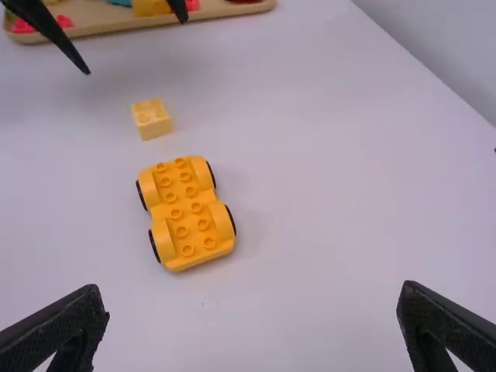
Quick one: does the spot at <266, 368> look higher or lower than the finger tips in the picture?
In the picture, the spot at <266, 368> appears lower than the finger tips.
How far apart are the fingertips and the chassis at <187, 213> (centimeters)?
My estimate: 14.8 cm.
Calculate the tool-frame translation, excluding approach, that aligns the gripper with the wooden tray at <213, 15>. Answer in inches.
The gripper should go 2.1 in left and 4.3 in up.
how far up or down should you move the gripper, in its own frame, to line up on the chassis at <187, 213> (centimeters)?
The up/down move of the end effector in its own frame that lines it up with the chassis at <187, 213> is 4.6 cm down.
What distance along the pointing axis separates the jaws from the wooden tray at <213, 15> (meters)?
Approx. 0.430 m.
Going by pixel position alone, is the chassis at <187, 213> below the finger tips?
No.
